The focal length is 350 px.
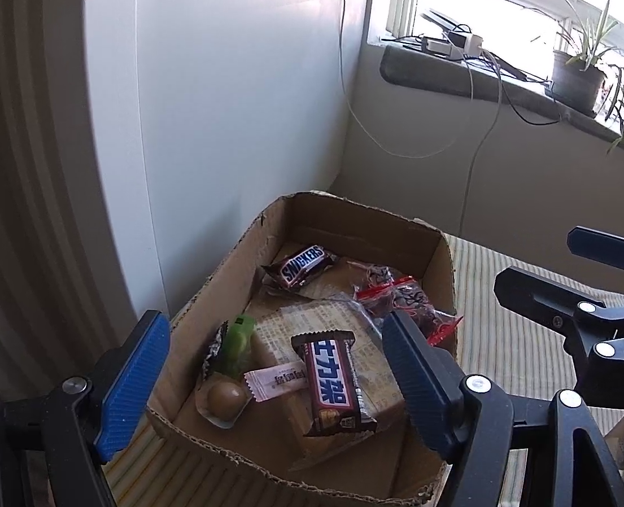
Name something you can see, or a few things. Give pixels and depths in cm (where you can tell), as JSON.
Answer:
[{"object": "green packet", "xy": [238, 343], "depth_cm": 23.0}, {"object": "pink-wrapped sweet", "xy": [276, 379], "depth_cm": 19.9}, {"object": "large pale wrapped block", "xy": [285, 339], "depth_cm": 23.5}, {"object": "clear cup", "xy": [226, 398]}]

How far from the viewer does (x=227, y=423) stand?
0.197 metres

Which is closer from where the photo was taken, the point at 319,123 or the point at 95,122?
the point at 95,122

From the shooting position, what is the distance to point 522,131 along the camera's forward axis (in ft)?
1.965

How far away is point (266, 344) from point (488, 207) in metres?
0.667

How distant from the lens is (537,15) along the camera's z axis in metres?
0.936

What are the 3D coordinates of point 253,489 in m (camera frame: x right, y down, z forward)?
(-0.032, 0.147, 0.178)

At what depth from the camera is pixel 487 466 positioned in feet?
0.166

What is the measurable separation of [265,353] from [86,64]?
19.9cm

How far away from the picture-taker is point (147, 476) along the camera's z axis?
16.7 cm

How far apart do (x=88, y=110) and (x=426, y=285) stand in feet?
1.026

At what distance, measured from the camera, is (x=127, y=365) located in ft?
0.261

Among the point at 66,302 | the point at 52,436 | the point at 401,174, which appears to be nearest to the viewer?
the point at 52,436

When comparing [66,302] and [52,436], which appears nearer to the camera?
[52,436]

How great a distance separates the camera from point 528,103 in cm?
56.4

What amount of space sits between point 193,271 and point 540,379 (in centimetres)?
34.6

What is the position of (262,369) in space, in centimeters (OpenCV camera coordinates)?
(-2.9, 7.1, 20.3)

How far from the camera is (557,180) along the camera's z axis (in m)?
0.619
